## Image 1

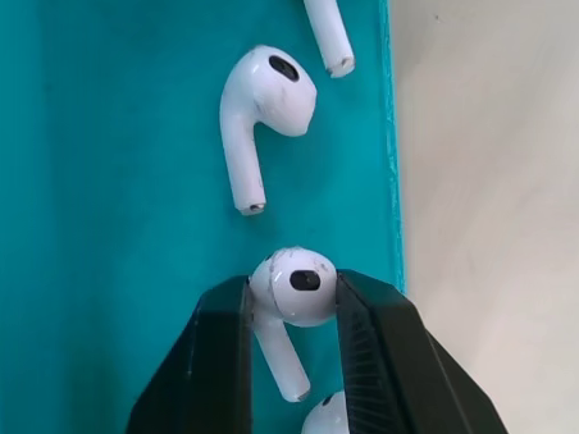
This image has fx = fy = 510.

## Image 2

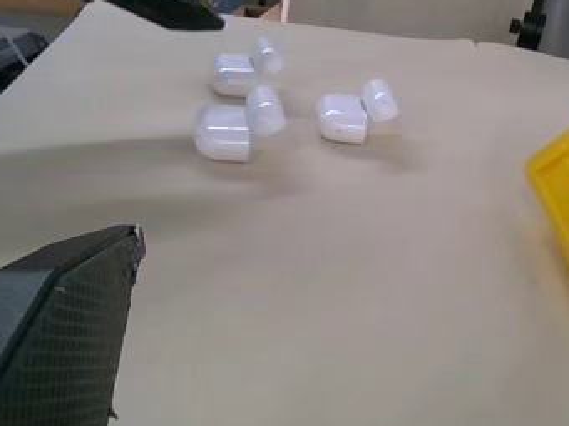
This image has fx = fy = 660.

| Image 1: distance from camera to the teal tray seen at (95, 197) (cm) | 10.1 |
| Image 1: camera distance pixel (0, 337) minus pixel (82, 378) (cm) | -2.6 |
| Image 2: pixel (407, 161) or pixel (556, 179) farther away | pixel (407, 161) |
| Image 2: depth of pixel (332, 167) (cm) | 40.5 |
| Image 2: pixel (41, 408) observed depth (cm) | 7.0 |
